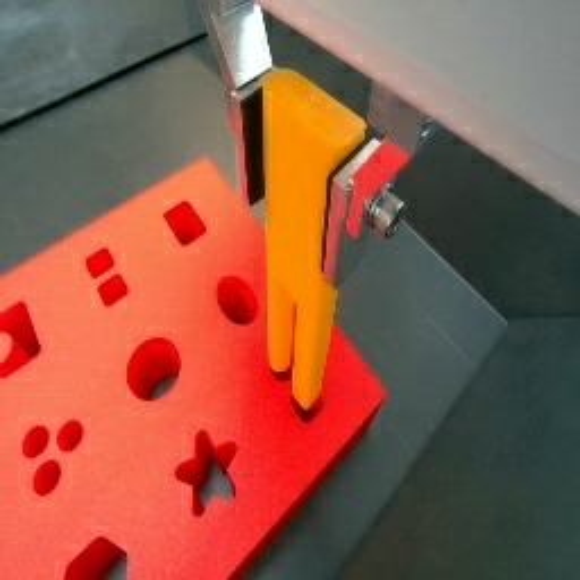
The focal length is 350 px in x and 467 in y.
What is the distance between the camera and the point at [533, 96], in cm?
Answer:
It's 5.8cm away.
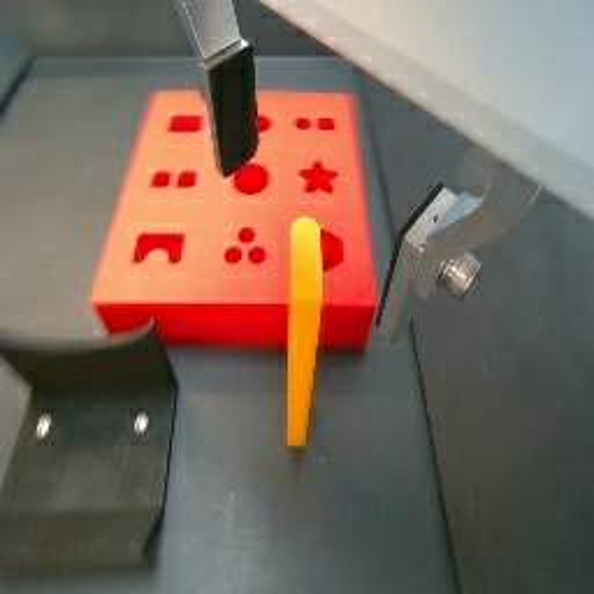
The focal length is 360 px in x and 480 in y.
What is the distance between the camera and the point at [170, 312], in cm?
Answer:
It's 29.4cm away.
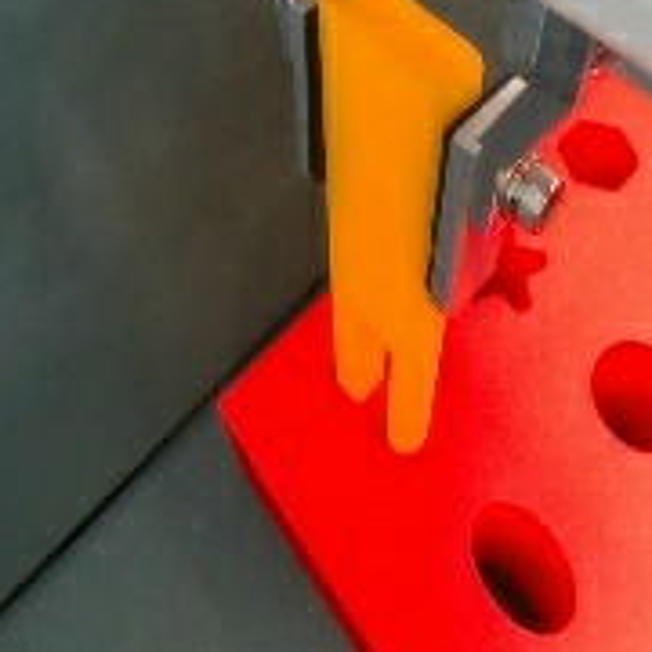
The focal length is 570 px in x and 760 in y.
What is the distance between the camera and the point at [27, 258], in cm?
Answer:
It's 24.5cm away.
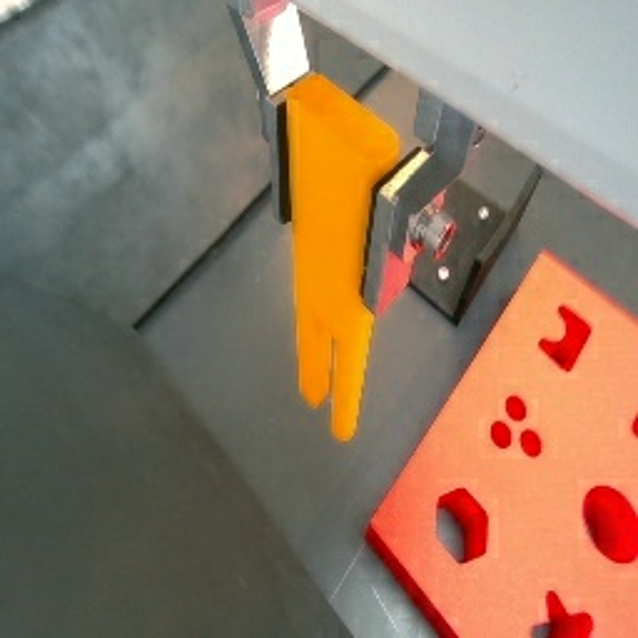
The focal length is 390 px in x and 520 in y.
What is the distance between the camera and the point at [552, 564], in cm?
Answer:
It's 24.1cm away.
